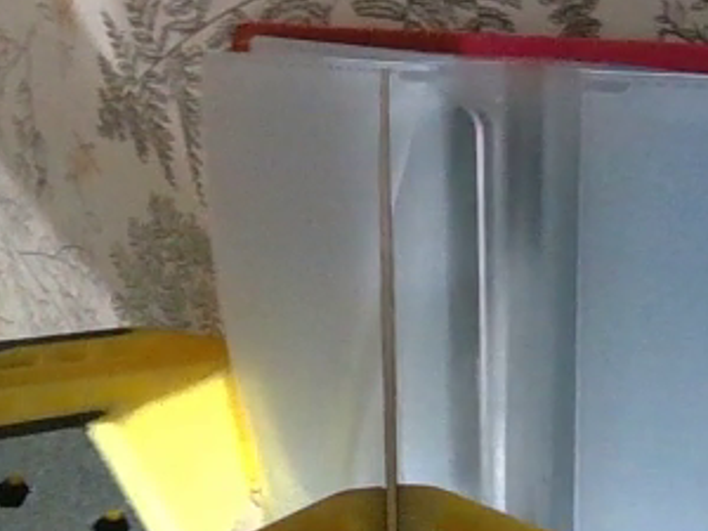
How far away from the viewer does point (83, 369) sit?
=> 7 inches, roughly.
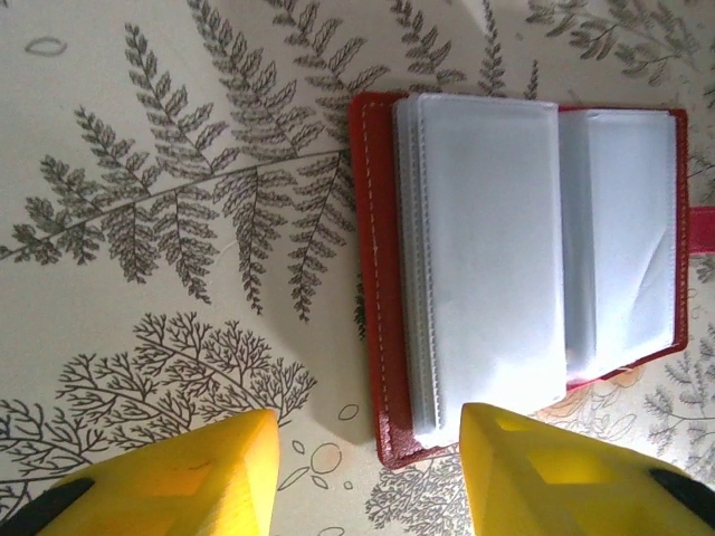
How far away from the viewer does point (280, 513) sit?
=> 5 inches, roughly.
